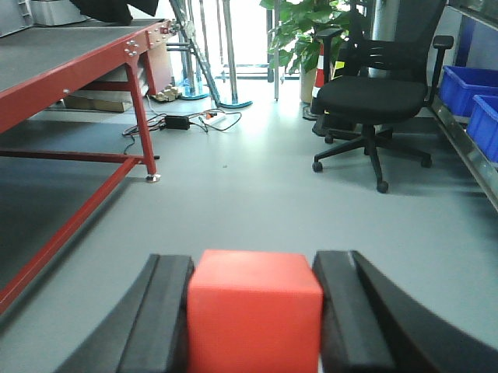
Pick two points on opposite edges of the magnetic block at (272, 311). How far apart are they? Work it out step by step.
Actual span ≈ 3.0 cm
Edge pixels: (187, 311), (320, 311)
Span in the image = 320 − 187 = 133 px
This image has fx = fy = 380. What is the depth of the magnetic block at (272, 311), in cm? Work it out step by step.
Depth = focal length × actual span ÷ span in the image = 380 × 3.0 ÷ 133 = 8.6 cm
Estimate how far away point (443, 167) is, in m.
2.050
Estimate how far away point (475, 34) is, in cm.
207.8
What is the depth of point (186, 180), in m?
2.094
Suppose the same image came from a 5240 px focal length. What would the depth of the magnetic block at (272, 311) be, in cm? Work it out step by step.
Depth = focal length × actual span ÷ span in the image = 5240 × 3.0 ÷ 133 = 118.2 cm
